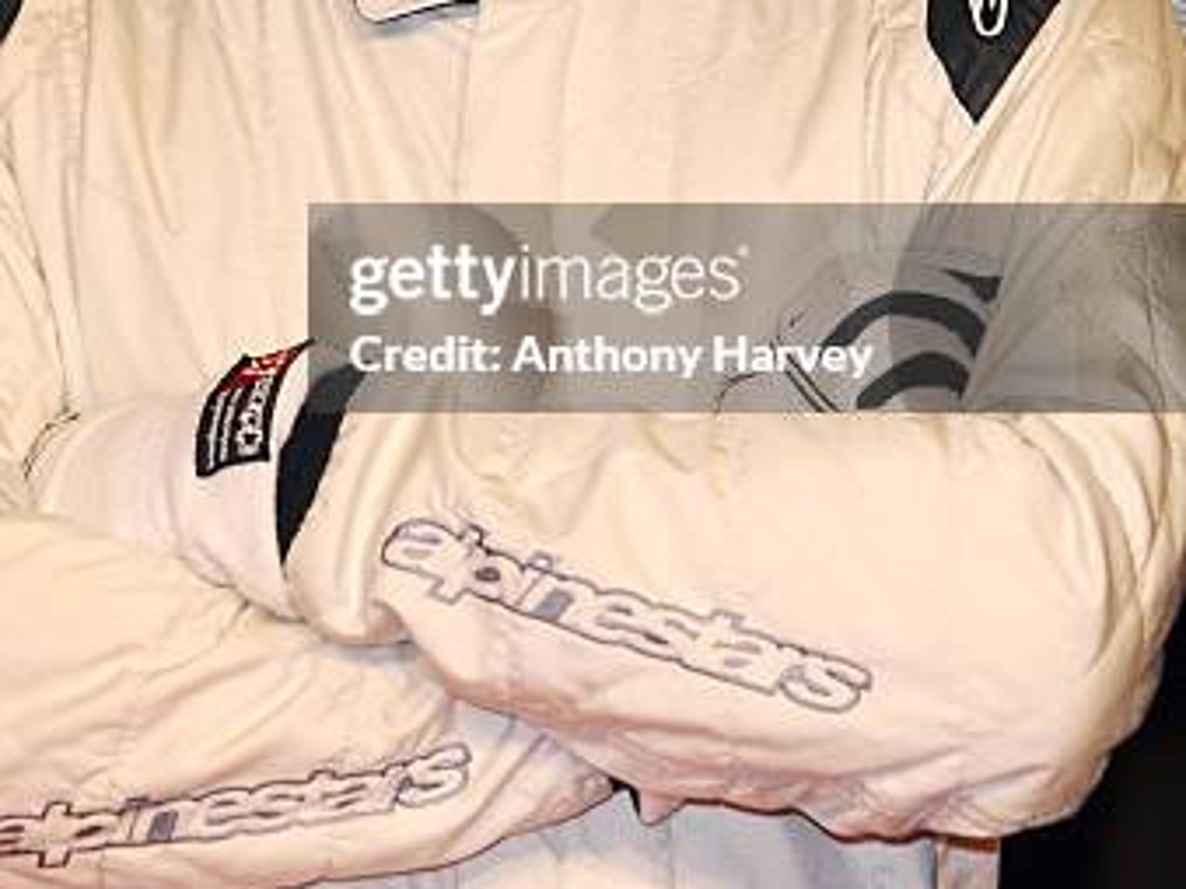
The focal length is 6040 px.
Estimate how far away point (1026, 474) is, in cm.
198.5
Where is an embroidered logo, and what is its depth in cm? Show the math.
Location: (620, 617)
Opposite edges: (386, 540), (865, 691)
Apparent span = √((865 - 386)² + (691 - 540)²) = 502 px
Physical span ≈ 16.4 cm
Distance = focal length × physical span / apparent span = 6040 × 16.4 / 502 = 197.3 cm
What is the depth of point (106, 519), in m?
2.038
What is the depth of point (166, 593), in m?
2.006
